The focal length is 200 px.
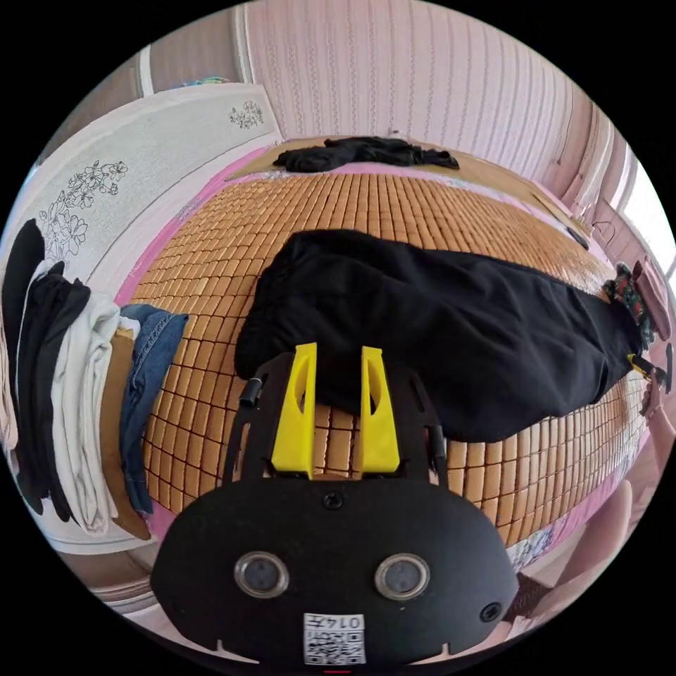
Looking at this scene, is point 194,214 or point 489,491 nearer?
point 489,491

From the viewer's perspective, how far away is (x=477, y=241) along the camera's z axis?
36.5 centimetres

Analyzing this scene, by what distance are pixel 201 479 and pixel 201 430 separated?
0.062m

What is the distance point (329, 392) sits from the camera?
0.649 feet

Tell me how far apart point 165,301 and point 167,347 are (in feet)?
0.514

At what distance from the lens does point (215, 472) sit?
0.174 m

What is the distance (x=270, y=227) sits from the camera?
0.375 m

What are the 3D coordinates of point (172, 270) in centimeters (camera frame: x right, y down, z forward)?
(-38.0, -16.9, 32.8)

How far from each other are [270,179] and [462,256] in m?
0.694

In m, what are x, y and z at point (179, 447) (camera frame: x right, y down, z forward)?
(-0.210, 0.132, 0.183)

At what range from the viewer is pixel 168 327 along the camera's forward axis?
0.678ft

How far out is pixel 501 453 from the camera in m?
0.183

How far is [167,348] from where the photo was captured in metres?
0.208

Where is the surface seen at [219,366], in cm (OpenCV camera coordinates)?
(-16.1, 2.8, 23.1)

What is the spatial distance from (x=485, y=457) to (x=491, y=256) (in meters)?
0.407

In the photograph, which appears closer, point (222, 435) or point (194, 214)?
point (222, 435)

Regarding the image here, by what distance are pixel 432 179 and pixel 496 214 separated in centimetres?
27.0

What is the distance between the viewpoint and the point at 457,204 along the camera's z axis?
452 mm

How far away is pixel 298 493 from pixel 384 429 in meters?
0.040

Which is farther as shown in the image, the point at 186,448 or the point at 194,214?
the point at 194,214

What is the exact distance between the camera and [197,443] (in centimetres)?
18.7

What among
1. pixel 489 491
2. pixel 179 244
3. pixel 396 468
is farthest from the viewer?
pixel 179 244

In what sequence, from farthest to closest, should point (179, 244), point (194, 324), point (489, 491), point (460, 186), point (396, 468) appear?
point (460, 186)
point (179, 244)
point (194, 324)
point (489, 491)
point (396, 468)
